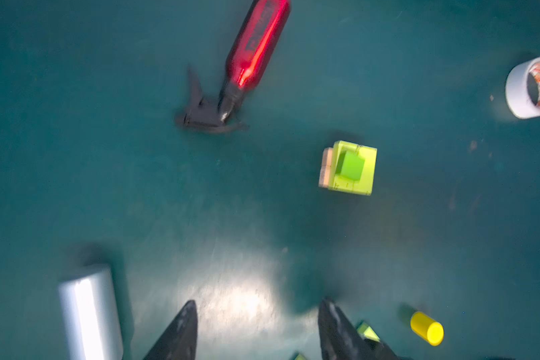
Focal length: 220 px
> Which horizontal direction, as seen in the wrist camera image, should the yellow cylinder be moved so it's aligned with the gripper?
Left
> Relative to the lime-green cube seen at (351, 163), is the gripper on the left side? Return a boolean.
True
> Which vertical direction in the image leads the gripper toward the yellow cylinder?
Down
